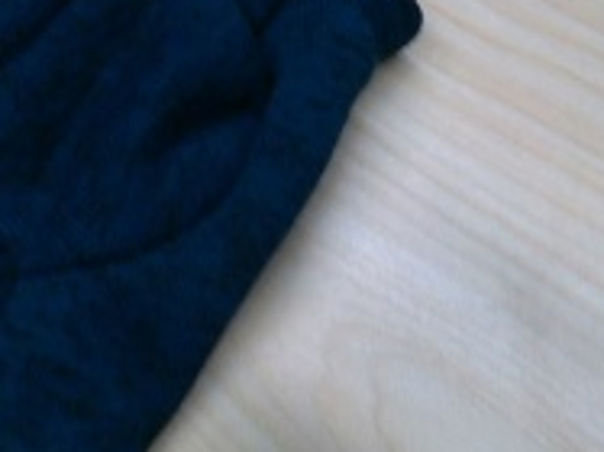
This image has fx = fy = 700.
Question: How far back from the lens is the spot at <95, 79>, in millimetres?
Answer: Depth: 166 millimetres.

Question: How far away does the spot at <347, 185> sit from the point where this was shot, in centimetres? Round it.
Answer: That's 19 centimetres.

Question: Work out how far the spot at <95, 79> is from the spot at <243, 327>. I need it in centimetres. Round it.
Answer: 7 centimetres

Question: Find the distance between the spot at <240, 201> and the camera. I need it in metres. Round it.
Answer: Around 0.16 metres.

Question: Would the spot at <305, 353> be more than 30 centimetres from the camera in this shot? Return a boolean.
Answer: false

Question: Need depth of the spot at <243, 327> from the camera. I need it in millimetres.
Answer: About 170 millimetres from the camera.

